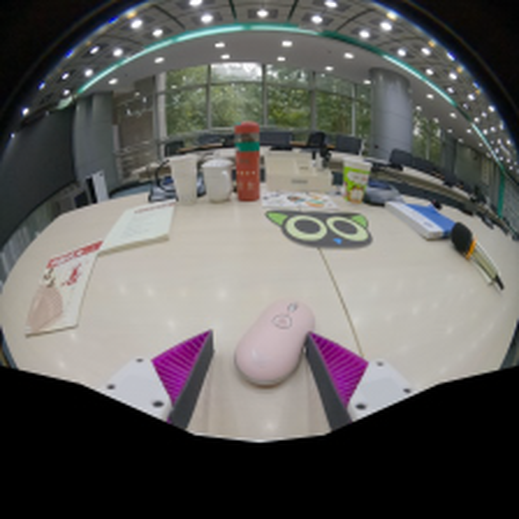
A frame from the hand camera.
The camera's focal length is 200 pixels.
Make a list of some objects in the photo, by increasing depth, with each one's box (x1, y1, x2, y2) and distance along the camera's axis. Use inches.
pink computer mouse: [234, 299, 315, 385]; 6.1 in
black cat-face mat: [266, 211, 373, 248]; 16.1 in
white notebook: [100, 202, 174, 255]; 16.9 in
red bottle: [234, 120, 260, 202]; 17.4 in
white ceramic mug: [169, 155, 197, 204]; 18.7 in
white ceramic mug: [202, 160, 232, 202]; 19.3 in
sticker sheet: [262, 192, 338, 211]; 21.5 in
beige storage box: [264, 151, 331, 192]; 24.7 in

